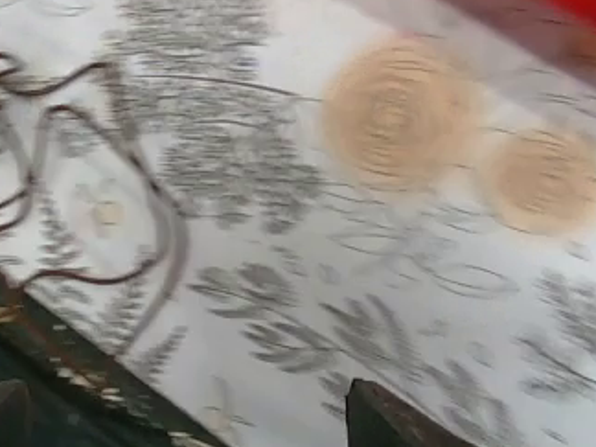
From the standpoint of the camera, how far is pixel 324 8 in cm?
21.1

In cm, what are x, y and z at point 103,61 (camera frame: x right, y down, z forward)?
(-6.0, -5.0, 22.3)

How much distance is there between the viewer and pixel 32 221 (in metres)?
0.23

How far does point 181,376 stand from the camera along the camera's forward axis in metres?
0.22

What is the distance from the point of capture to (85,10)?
22.4 centimetres

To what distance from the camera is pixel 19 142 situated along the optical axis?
0.752 feet

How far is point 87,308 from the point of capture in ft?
0.74

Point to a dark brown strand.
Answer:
(30, 151)

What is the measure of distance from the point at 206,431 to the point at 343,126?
4.07 inches

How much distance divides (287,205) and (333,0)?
57 millimetres

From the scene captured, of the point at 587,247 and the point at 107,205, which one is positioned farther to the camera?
the point at 107,205

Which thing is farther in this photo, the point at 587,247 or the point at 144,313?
the point at 144,313

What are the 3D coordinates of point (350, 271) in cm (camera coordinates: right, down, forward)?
(1.5, 1.4, 21.2)

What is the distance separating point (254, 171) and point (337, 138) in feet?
0.08

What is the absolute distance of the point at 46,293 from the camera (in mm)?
229

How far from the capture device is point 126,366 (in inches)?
8.86

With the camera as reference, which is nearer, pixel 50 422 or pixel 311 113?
pixel 311 113

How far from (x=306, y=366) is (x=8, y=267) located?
0.10 metres
